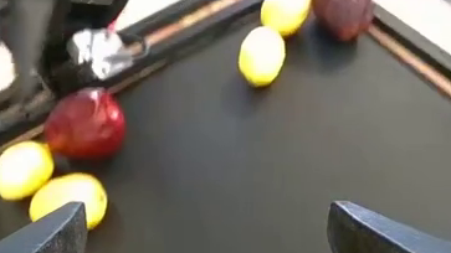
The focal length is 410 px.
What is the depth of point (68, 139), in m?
0.425
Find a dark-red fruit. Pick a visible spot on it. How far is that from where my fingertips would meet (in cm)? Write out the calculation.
Where the fingertips would meet: pixel (219, 226), depth ≈ 10.9 cm
Dark-red fruit: pixel (86, 122), depth ≈ 42.1 cm
Ahead = object depth - fingertip depth = 42.1 - 10.9 = 31.2 cm
Right of the fingertips ≈ -10.8 cm
Down from the fingertips ≈ -5.6 cm
Total distance = √(ahead² + right² + down²) = √(31.2² + (-10.8)² + (-5.6)²) = 33.5 cm
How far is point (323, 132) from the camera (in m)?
0.443
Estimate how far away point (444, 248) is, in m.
0.077
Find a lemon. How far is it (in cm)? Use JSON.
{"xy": [22, 169], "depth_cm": 42.8}
